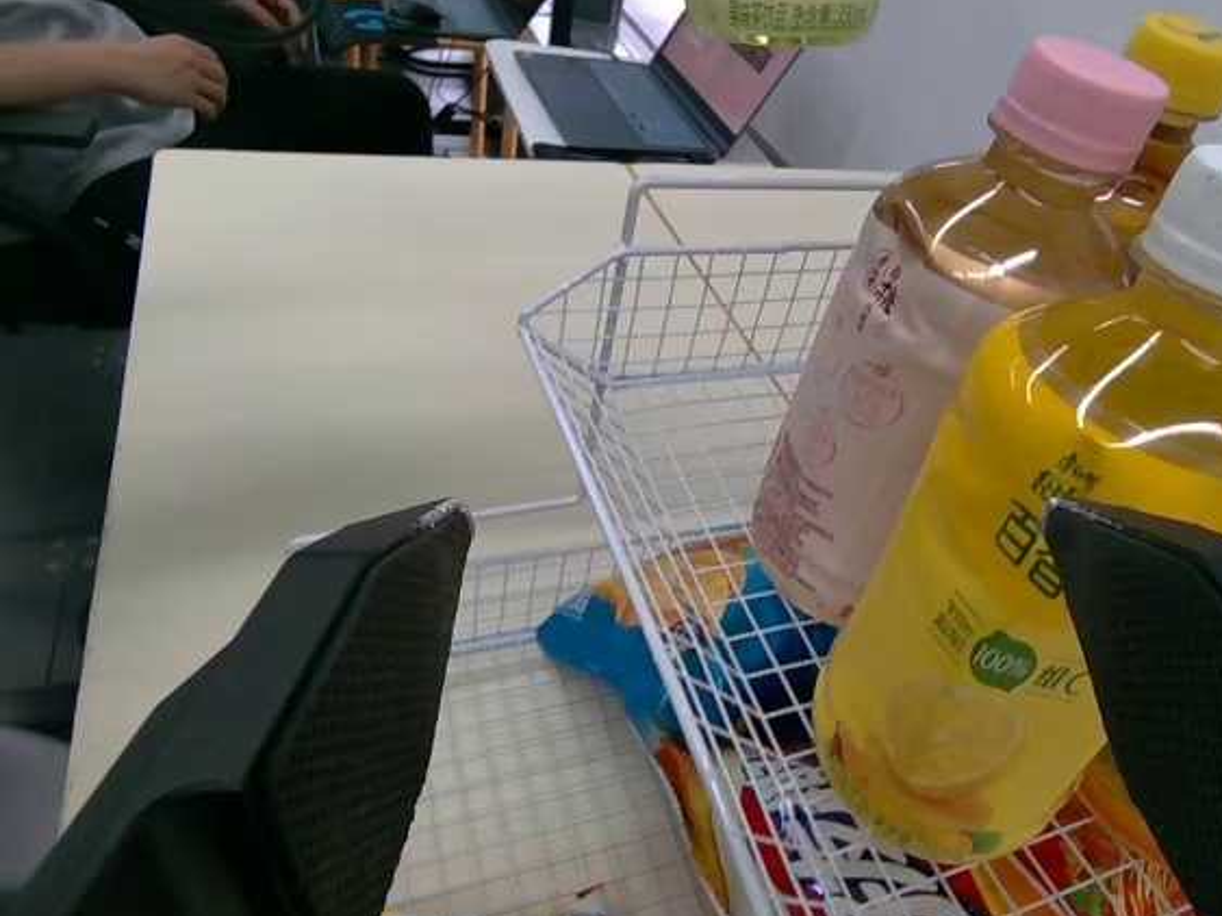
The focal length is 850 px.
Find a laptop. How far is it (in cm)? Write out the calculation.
Pixel: (682, 105)
Edge pixels: (529, 84), (770, 91)
Apparent size = √((770 - 529)² + (91 - 84)²) = 241 px
Physical size ≈ 36.5 cm
Distance from the camera = focal length × physical size / apparent size = 850 × 36.5 / 241 = 128.7 cm
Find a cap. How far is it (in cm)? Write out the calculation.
Pixel: (1088, 107)
Edge pixels: (1015, 71), (1145, 136)
Apparent size = √((1145 - 1015)² + (136 - 71)²) = 145 px
Physical size ≈ 3.1 cm
Distance from the camera = focal length × physical size / apparent size = 850 × 3.1 / 145 = 18.2 cm
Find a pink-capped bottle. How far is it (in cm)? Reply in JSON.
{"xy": [982, 237], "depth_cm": 19.2}
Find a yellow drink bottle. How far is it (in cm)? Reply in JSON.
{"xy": [1151, 398], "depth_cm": 14.0}
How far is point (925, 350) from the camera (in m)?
0.20
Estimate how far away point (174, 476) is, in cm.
43.0
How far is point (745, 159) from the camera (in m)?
1.24
